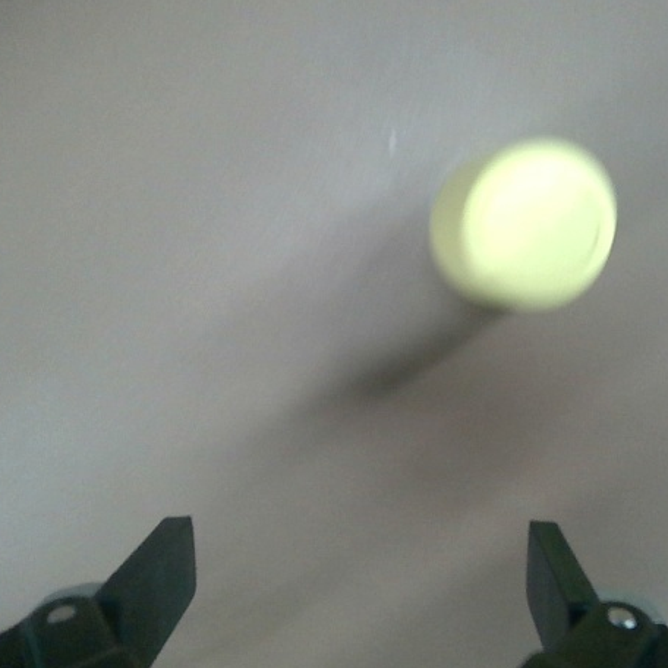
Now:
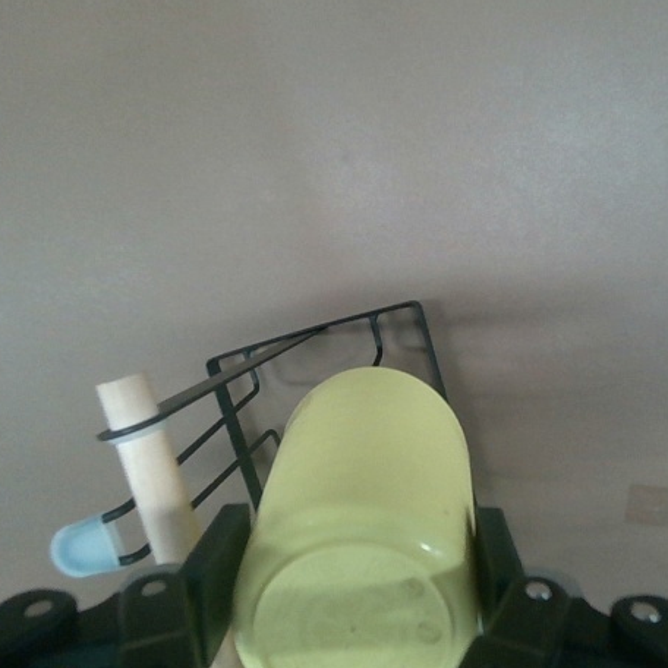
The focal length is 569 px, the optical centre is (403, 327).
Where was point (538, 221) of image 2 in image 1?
[100, 533]
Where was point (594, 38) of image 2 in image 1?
[61, 373]
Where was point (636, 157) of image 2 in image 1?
[149, 452]
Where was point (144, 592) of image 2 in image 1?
on the gripper
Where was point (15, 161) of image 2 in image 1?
out of view
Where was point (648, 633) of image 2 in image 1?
on the gripper
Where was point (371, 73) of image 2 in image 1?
out of view
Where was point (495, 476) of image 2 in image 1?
out of view
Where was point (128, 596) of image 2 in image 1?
on the gripper
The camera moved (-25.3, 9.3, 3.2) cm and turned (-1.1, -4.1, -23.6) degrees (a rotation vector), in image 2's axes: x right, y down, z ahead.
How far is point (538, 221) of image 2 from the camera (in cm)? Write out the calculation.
Same point in image 1: (100, 533)
Lens distortion: small
With the camera's turn undone = (100, 533) rotated by (1.1, 4.1, 23.6) degrees = (99, 389)
Parallax in x = 99 - 538 = -439 px
Pixels from centre = 99 - 403 = -304 px
Depth = (focal length * move right - pixels from centre * move ahead) / parallax = (569 * (-25.3) - (-304) * 3.2) / (-439) = (-14395.7 - (-972.8)) / (-439) = -13422.9 / (-439) = 30.6 cm
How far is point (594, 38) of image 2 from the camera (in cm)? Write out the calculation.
Same point in image 1: (61, 373)
Lens distortion: small
With the camera's turn undone = (61, 373) rotated by (1.1, 4.1, 23.6) degrees = (125, 233)
Parallax in x = 125 - 594 = -469 px
Pixels from centre = 125 - 403 = -278 px
Depth = (focal length * move right - pixels from centre * move ahead) / parallax = (569 * (-25.3) - (-278) * 3.2) / (-469) = (-14395.7 - (-889.6)) / (-469) = -13506.1 / (-469) = 28.8 cm
